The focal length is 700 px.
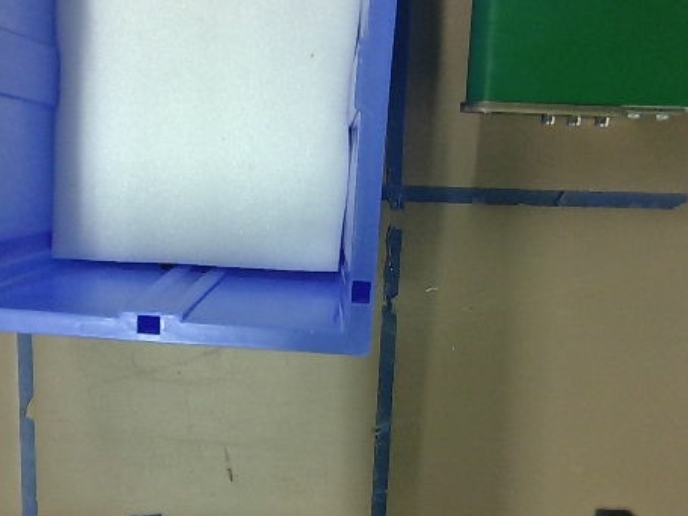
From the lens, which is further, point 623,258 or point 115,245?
point 623,258

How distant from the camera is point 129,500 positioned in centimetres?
47.6

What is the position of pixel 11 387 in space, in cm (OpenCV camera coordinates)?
(-22.6, 8.8, 46.6)

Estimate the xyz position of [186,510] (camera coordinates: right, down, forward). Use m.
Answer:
(-0.110, 0.176, 0.477)

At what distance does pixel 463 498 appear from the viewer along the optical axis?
1.559 feet

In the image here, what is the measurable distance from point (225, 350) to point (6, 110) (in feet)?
0.650

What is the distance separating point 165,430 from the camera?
1.540 feet

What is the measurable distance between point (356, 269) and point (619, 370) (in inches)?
9.34

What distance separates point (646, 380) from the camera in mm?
464

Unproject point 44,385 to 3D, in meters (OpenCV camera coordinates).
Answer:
(-0.203, 0.087, 0.465)

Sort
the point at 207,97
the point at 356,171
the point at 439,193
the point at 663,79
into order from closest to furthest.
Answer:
the point at 356,171 → the point at 663,79 → the point at 207,97 → the point at 439,193

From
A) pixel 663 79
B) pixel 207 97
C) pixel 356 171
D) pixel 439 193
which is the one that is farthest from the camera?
pixel 439 193

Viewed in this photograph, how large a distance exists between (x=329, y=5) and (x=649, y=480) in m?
0.371

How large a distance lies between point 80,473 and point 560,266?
1.156 feet

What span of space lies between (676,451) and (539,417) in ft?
0.312

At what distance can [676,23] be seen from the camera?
1.202ft

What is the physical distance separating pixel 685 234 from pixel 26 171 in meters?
0.398

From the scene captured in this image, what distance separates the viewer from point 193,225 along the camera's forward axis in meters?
0.415

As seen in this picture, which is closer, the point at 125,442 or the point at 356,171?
the point at 356,171

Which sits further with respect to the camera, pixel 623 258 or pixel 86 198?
pixel 623 258

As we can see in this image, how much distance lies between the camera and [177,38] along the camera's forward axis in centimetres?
40.3

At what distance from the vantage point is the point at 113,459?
47.2 centimetres

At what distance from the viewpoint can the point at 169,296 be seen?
1.182 feet
